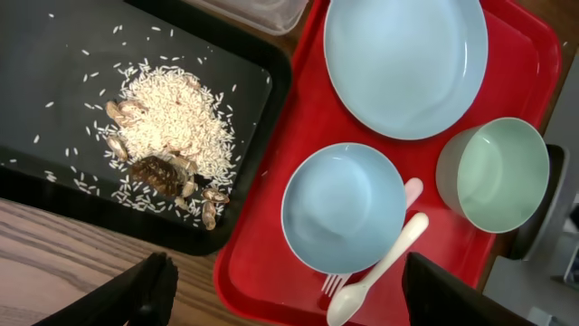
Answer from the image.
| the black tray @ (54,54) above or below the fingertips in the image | above |
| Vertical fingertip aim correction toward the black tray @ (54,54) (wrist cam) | up |
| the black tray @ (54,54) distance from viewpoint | 0.24 m |
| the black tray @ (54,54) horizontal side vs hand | left |
